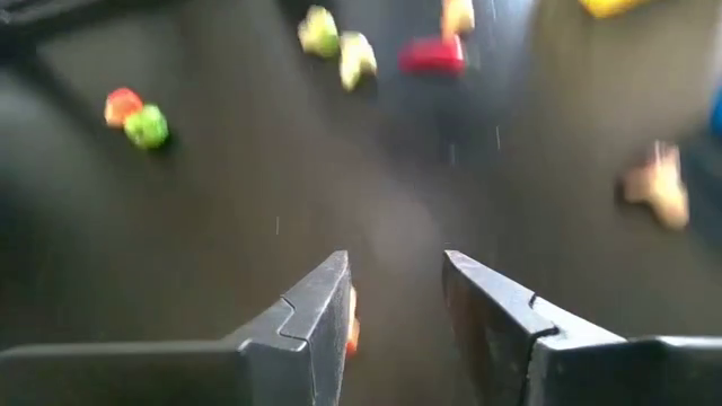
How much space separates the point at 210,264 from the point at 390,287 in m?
0.123

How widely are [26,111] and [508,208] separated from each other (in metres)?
0.454

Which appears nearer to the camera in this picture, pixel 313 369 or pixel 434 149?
pixel 313 369

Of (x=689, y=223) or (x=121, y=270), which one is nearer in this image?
(x=689, y=223)

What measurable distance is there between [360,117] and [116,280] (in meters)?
0.209

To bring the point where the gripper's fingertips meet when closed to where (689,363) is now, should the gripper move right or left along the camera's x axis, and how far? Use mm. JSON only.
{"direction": "right", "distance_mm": 21}

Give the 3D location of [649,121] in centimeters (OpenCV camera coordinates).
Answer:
(18.9, -5.6, 24.5)

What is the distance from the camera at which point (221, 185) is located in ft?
0.906

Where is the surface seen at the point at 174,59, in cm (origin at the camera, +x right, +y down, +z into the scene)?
(-19.2, -14.3, 36.0)

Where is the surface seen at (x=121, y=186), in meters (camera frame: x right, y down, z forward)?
(-0.198, -0.014, 0.292)

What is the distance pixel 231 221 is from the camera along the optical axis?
25.9cm

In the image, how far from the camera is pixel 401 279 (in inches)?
8.72

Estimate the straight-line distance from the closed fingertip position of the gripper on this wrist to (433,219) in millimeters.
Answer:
131

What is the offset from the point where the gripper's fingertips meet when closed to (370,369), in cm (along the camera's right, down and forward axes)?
(-0.9, 7.2, 9.1)

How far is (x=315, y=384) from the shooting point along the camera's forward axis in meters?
0.063

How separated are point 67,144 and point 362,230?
28.9cm

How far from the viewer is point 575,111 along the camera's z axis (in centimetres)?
25.7

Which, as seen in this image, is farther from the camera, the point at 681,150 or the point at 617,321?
the point at 681,150

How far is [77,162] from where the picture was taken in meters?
0.312

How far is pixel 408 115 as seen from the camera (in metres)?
0.279

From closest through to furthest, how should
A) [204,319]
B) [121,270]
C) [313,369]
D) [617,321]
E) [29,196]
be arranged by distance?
[313,369], [617,321], [204,319], [121,270], [29,196]

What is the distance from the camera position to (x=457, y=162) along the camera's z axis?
0.830 feet

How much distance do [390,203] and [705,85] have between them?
232 mm

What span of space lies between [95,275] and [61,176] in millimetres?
113

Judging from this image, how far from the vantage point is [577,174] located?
0.235 metres

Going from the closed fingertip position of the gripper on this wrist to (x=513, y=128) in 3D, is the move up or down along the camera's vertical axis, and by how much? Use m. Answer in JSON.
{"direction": "up", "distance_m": 0.072}

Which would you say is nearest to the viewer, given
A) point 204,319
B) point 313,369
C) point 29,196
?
point 313,369
